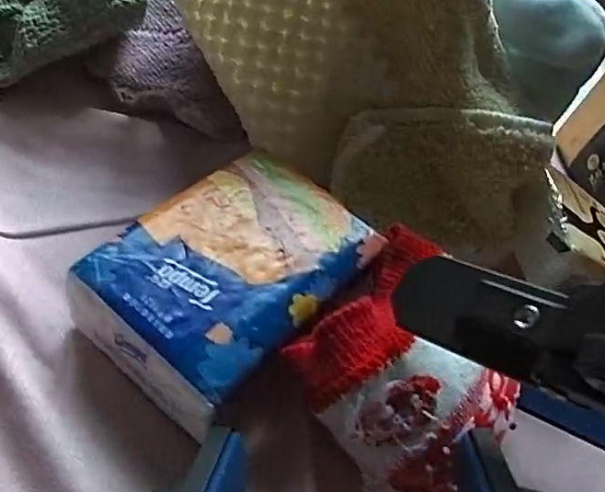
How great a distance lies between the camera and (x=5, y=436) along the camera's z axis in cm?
11.3

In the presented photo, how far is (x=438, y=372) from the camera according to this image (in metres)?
0.120

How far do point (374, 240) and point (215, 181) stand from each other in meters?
0.046

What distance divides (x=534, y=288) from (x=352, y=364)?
4.2cm

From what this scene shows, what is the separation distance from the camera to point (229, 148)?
0.619 feet

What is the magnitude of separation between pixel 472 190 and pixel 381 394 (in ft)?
0.282

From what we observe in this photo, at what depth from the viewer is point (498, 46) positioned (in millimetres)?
181

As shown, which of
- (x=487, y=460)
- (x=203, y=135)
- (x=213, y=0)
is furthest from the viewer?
(x=203, y=135)

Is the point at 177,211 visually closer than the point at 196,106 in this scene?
Yes

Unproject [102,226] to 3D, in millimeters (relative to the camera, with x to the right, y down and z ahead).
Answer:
(-59, -7, 160)

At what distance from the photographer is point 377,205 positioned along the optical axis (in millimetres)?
172

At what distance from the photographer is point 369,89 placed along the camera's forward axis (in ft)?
0.584

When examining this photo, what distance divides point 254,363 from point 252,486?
31 millimetres

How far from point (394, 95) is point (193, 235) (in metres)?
0.085

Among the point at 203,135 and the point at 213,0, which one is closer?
the point at 213,0

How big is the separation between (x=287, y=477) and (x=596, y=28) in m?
0.184

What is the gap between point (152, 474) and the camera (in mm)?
120

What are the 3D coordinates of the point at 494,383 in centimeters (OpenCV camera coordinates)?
(4.6, 3.3, 12.7)

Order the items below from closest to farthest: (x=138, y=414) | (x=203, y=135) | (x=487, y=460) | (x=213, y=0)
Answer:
(x=487, y=460)
(x=138, y=414)
(x=213, y=0)
(x=203, y=135)

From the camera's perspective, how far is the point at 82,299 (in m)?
0.126

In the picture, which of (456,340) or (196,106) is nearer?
(456,340)

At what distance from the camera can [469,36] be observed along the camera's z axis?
0.559 ft

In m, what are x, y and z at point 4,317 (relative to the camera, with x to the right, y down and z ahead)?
(-0.076, 0.016, 0.127)
